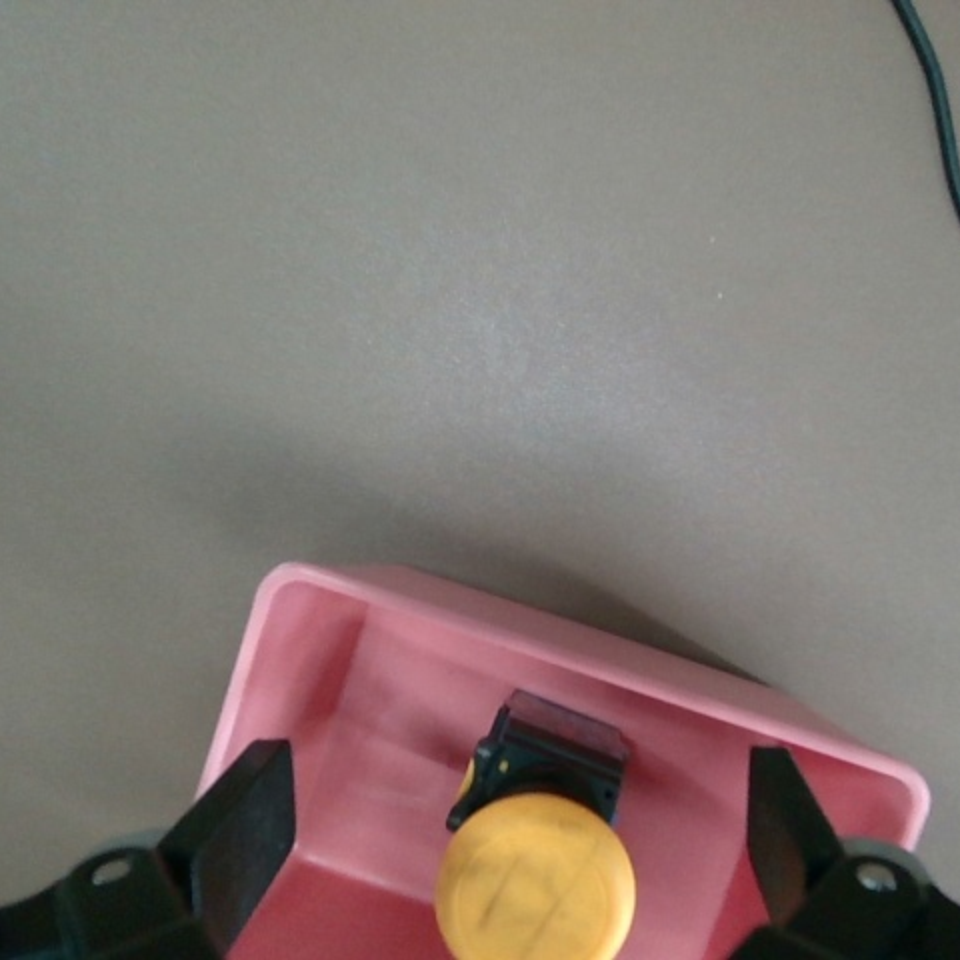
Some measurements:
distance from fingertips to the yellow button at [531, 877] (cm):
2
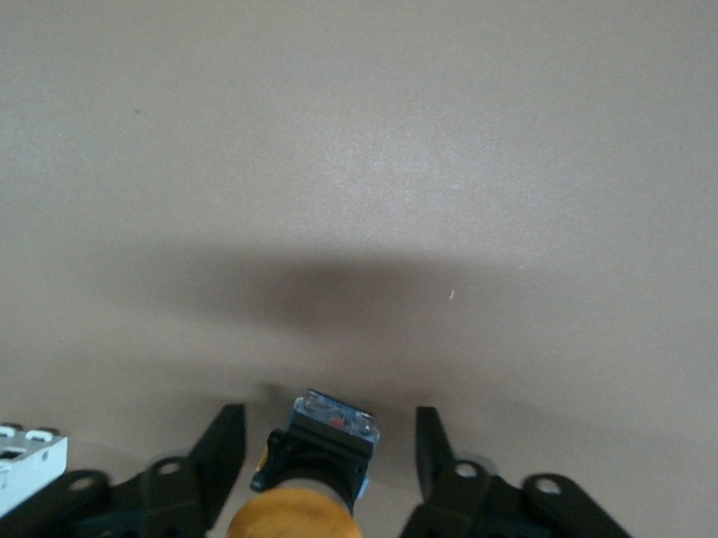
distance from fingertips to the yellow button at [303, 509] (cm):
5
